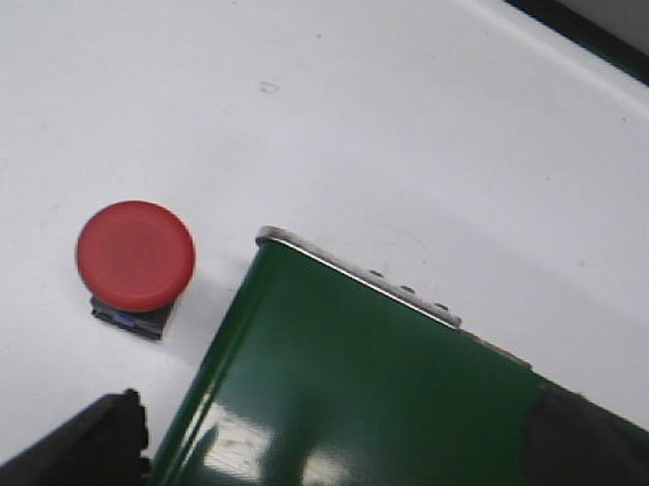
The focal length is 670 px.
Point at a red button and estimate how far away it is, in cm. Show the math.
Pixel: (135, 250)
Edges: (77, 256), (194, 256)
Apparent span = 194 - 77 = 117 px
Real span: about 3.8 cm
Depth = focal length * real span / apparent span = 670 * 3.8 / 117 = 21.8 cm
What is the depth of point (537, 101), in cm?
36.7
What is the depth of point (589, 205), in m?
0.36
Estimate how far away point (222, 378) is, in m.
0.23
